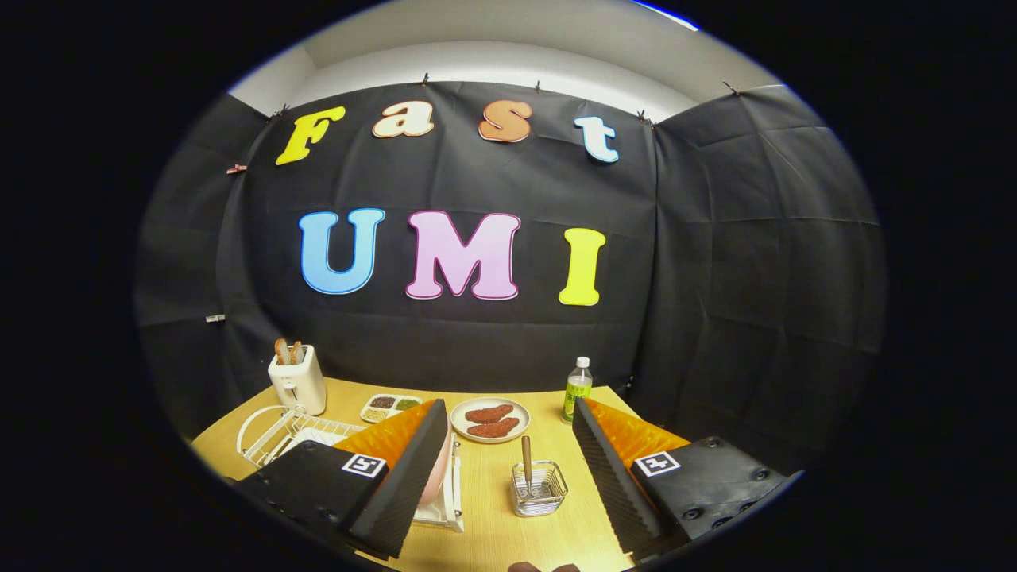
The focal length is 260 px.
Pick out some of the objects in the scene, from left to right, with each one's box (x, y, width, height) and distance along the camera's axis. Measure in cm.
1. colorful foam letter: [299, 208, 86, 87], 65.0 cm
2. seasoning tray: [360, 393, 62, 30], 54.5 cm
3. colorful foam letter: [372, 101, 63, 37], 66.6 cm
4. colorful foam letter: [406, 211, 114, 89], 77.6 cm
5. white plate: [450, 397, 80, 46], 53.9 cm
6. brown steak: [465, 404, 49, 20], 56.3 cm
7. brown steak: [467, 417, 53, 21], 51.4 cm
8. colorful foam letter: [478, 100, 55, 42], 75.3 cm
9. colorful foam letter: [559, 228, 46, 78], 86.0 cm
10. green plastic bottle: [562, 357, 31, 67], 53.6 cm
11. colorful foam letter: [574, 116, 45, 47], 84.0 cm

